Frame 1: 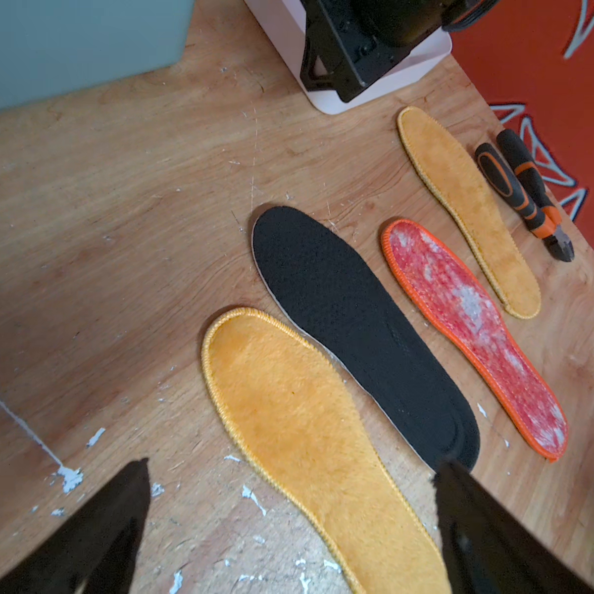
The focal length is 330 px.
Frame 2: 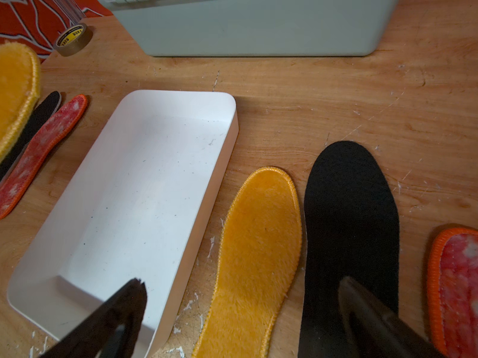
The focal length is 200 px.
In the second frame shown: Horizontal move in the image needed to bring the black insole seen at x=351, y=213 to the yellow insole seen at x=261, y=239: left.
